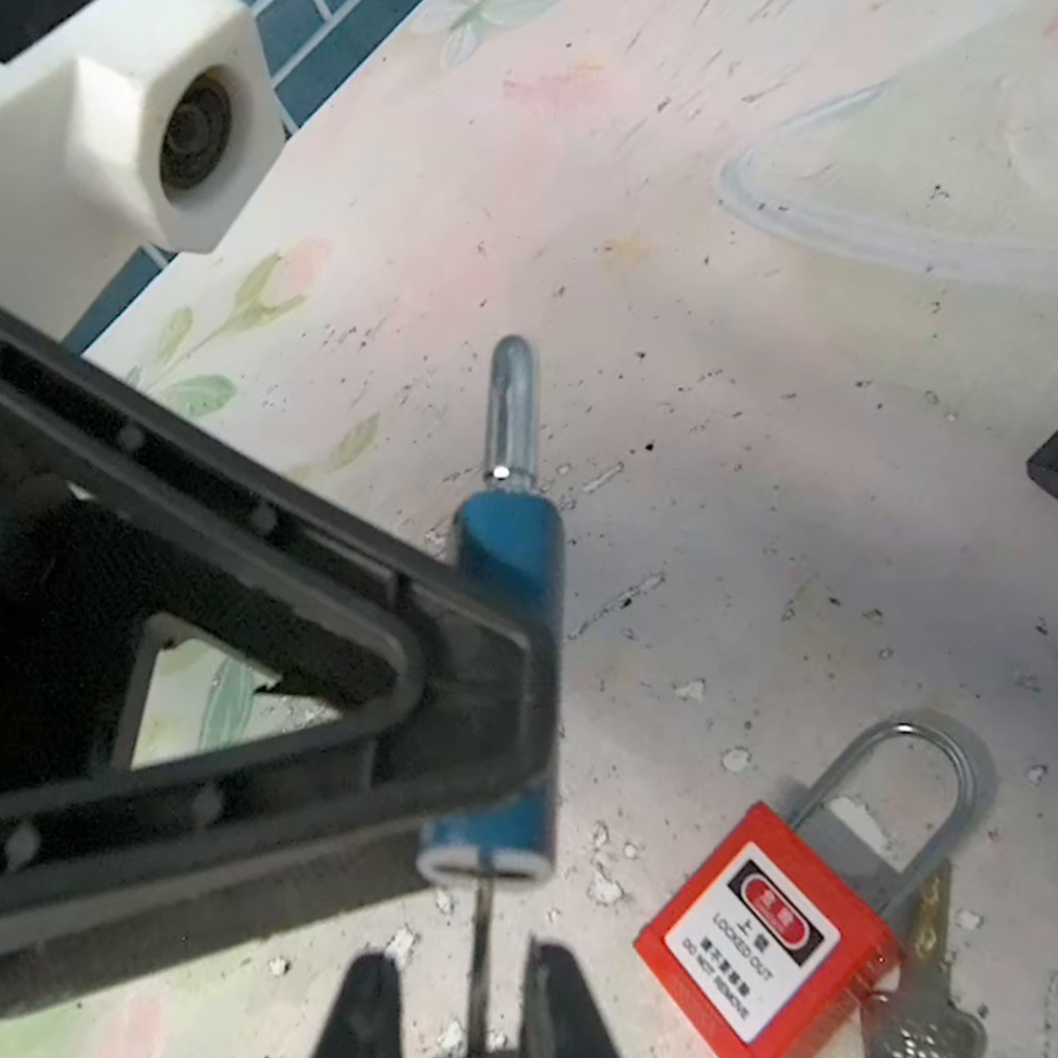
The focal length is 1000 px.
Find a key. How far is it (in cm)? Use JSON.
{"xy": [919, 1036], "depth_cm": 21.8}
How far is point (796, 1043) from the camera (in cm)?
21.3
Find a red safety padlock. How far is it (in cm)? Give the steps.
Pixel: (762, 944)
Endpoints: (696, 1029), (956, 737)
Size in the image = sqrt((956 - 696)^2 + (1029 - 737)^2) = 391 px
Physical size: about 9.1 cm
Distance from the camera = focal length * physical size / size in the image = 1000 * 9.1 / 391 = 23.3 cm
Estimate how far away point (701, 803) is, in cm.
27.0
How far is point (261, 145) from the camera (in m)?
0.173
